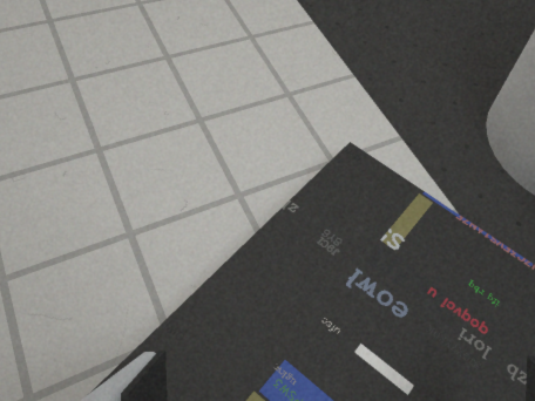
For a straight-on approach to point (387,191), shift the end effector 0.7 inches right and 1.7 inches up.
Point (55,311) lies roughly 4.8 inches from the fingertips.
The fingertips would draw level with point (387,191) after a forward move of 3.5 inches.
